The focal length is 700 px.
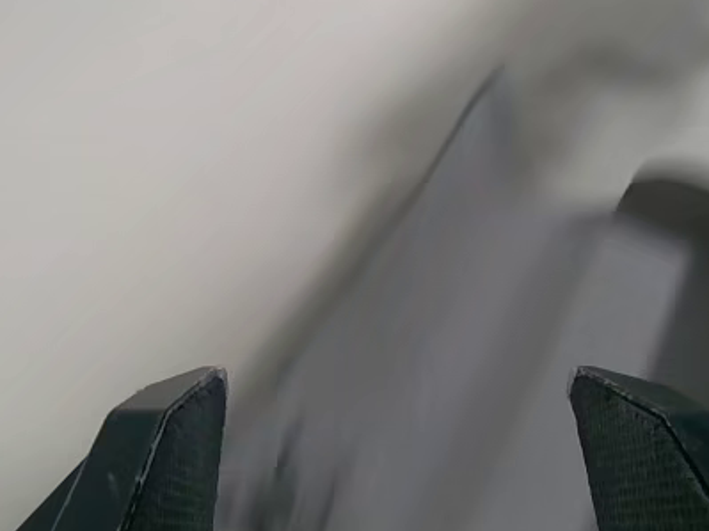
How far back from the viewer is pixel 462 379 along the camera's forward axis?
19.7 cm

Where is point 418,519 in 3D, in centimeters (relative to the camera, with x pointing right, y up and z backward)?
(1.6, -6.4, -17.1)

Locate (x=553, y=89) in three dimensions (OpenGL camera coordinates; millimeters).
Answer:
(75, 66, -271)

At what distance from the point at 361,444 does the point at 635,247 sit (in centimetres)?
10.8

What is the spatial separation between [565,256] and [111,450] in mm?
179

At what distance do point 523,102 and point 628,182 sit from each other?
5.2cm

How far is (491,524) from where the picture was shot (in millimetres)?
170

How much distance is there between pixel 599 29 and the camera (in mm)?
294

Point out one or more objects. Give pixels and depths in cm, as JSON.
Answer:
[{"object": "blurred case", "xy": [475, 432], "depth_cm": 18.6}]

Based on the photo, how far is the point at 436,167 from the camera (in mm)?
248

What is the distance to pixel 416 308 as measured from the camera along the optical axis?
0.696 ft

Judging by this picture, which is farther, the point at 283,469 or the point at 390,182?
the point at 390,182

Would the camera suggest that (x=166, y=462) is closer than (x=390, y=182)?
Yes

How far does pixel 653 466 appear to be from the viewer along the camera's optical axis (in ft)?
0.253

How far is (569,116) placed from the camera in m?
0.262

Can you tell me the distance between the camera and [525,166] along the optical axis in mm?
247

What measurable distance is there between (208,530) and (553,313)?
0.146 metres

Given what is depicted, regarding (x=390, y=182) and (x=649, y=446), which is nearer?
(x=649, y=446)
